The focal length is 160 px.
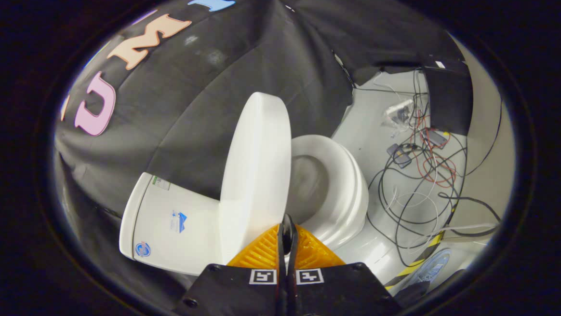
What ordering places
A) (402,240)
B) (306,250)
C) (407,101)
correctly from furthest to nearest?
1. (407,101)
2. (402,240)
3. (306,250)

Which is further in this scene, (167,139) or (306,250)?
(167,139)

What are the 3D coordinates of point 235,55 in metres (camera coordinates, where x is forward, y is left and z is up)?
(0.533, 0.204, 0.518)

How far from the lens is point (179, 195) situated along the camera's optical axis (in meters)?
0.424

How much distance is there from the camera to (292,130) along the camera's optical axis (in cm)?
78.3

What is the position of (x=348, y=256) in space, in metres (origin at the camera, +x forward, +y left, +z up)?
(0.424, -0.243, -0.408)

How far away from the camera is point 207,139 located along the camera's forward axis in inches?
24.84

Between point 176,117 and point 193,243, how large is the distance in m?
0.534

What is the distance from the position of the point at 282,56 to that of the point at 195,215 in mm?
845

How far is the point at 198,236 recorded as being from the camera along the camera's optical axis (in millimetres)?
355

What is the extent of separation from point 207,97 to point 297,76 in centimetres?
43.9

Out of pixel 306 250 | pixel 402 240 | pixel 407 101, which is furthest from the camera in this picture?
pixel 407 101

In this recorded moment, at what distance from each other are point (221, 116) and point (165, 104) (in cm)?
26.4

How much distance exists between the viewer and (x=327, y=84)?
0.760 metres

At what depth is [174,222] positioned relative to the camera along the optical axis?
335mm

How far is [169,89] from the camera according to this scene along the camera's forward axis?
462 millimetres

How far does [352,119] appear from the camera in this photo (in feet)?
2.656

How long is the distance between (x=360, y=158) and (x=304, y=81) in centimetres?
50.9

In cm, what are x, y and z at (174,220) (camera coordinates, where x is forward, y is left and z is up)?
(34.1, 30.5, -19.7)

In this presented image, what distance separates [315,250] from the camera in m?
0.088

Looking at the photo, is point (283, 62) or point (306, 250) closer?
point (306, 250)

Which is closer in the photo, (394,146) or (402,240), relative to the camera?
(402,240)

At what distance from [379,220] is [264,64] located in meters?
0.881
